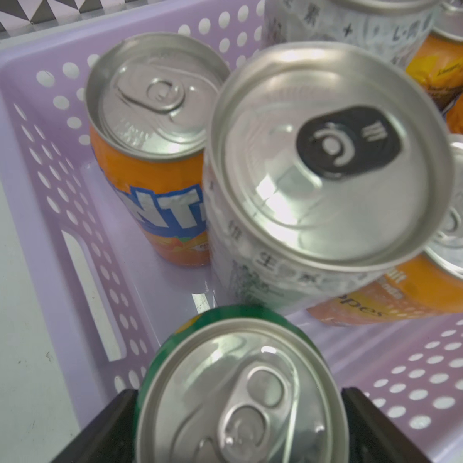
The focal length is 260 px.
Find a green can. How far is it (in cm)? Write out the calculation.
Pixel: (239, 392)
Edge pixels: (142, 384), (334, 384)
Size in pixels = 334 - 142 = 192 px
Physical size ≈ 5.5 cm
Depth = focal length · physical size / size in pixels = 260 · 5.5 / 192 = 7.4 cm
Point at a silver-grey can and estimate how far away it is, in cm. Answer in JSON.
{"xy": [327, 160], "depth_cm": 5.9}
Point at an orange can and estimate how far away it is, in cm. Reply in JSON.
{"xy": [155, 112], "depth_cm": 9.2}
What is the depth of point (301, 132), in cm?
6.1
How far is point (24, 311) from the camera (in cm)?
17.9
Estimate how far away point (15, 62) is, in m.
0.137
